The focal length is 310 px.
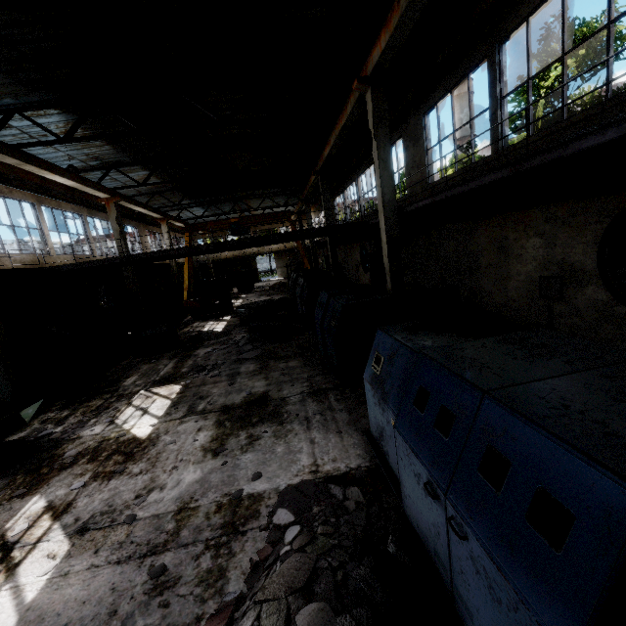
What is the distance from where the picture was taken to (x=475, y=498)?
2.14 meters

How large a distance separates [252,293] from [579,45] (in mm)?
27010

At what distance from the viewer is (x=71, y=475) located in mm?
5270

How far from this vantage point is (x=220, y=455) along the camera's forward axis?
5.20 m

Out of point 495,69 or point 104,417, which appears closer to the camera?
point 104,417

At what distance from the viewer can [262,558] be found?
3.28 metres

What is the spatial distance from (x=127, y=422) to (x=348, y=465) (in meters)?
5.26

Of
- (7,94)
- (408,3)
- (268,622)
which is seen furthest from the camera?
(7,94)

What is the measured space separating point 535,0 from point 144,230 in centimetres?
3076

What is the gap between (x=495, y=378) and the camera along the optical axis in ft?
8.18

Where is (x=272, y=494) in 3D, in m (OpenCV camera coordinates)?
(-0.54, 2.41, 4.16)

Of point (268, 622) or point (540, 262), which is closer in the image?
point (268, 622)

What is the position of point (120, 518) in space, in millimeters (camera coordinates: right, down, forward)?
(-2543, 2724, 4141)

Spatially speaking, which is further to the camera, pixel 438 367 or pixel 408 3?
pixel 408 3

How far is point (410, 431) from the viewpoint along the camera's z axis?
10.2 ft

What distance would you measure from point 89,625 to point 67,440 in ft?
15.6

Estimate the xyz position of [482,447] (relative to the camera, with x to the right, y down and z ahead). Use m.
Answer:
(1.19, 0.94, 2.20)

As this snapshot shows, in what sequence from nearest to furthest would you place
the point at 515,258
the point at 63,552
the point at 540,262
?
the point at 63,552 → the point at 540,262 → the point at 515,258

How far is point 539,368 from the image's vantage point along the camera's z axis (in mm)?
2543

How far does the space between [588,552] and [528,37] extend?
33.8ft

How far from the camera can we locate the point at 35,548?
3.88 m

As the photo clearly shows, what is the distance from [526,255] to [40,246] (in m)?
61.6

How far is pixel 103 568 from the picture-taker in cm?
346
